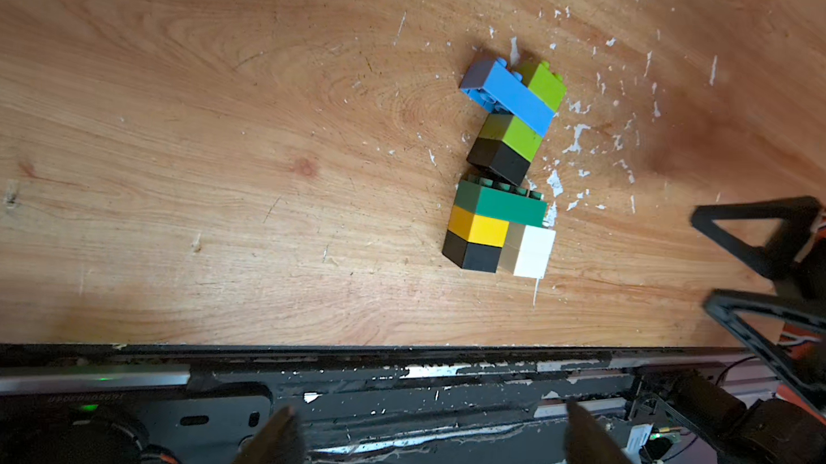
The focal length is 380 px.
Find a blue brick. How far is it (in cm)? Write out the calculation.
Pixel: (490, 83)
Edges: (471, 66), (549, 126)
Apparent size = √((549 − 471)² + (126 − 66)²) = 98 px
Actual size ≈ 7.0 cm
Distance = focal length × actual size / apparent size = 380 × 7.0 / 98 = 27.1 cm
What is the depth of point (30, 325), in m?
0.20
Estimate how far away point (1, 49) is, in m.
0.17
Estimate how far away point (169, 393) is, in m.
0.24
